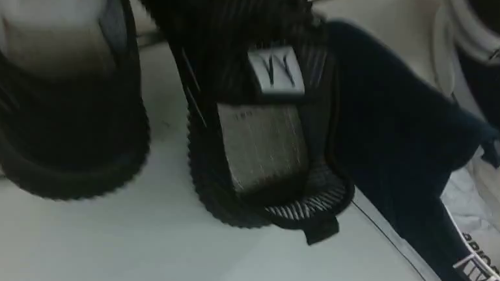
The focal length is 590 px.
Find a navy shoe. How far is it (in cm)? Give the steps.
Location: (417, 152)
Opposite edges: (387, 220), (495, 146)
Apparent span = √((495 - 387)² + (220 - 146)²) = 131 px
Real span ≈ 8.0 cm
Distance = focal length × real span / apparent span = 590 × 8.0 / 131 = 36.0 cm
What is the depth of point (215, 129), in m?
0.319
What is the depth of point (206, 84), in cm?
31.0
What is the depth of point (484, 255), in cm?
39.0
